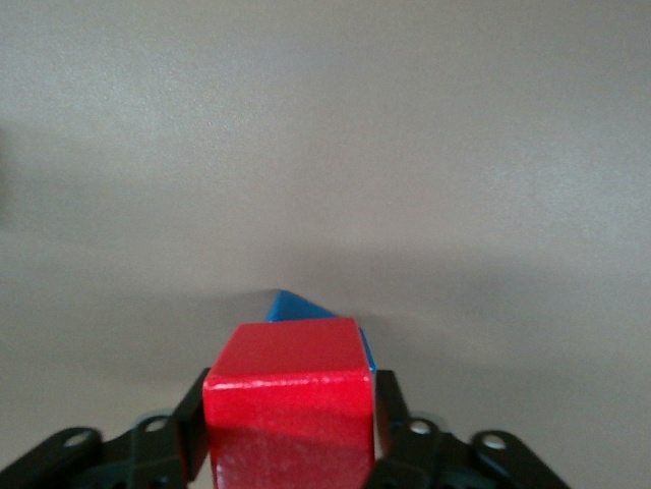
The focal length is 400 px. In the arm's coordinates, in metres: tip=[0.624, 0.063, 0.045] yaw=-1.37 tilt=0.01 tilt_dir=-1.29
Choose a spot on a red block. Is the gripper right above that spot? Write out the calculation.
Red block: pixel (288, 387)
Spot straight below the gripper: (302, 389)
Error right in the image ≈ -0.002 m
Error up in the image ≈ 0.021 m
Image right, in the arm's axes = (cos(yaw), sin(yaw)) = (cos(-1.37), sin(-1.37)) = (0.199, -0.980)
Image up, in the arm's axes = (-sin(yaw), cos(yaw)) = (0.980, 0.199)
Move = error right × image right + error up × image up = -0.002 × (0.199, -0.980) + 0.021 × (0.980, 0.199) = (0.020, 0.006) m
Goal = tip + move = (0.624, 0.063) + (0.020, 0.006) = (0.644, 0.069) m
Length of the move = √(0.020² + 0.006²) = 0.021 m
Lined up (within 0.02 m)? 0.021 ≥ 0.02, so no
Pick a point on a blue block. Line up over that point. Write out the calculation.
Blue block: pixel (290, 306)
Spot straight below the gripper: (302, 389)
Error right in the image ≈ -0.007 m
Error up in the image ≈ 0.025 m
Image right, in the arm's axes = (cos(yaw), sin(yaw)) = (cos(-1.37), sin(-1.37)) = (0.199, -0.980)
Image up, in the arm's axes = (-sin(yaw), cos(yaw)) = (0.980, 0.199)
Move = error right × image right + error up × image up = -0.007 × (0.199, -0.980) + 0.025 × (0.980, 0.199) = (0.023, 0.012) m
Goal = tip + move = (0.624, 0.063) + (0.023, 0.012) = (0.647, 0.075) m
Length of the move = √(0.023² + 0.012²) = 0.026 m
Lined up before the move (within 0.02 m)? 0.026 ≥ 0.02, so no
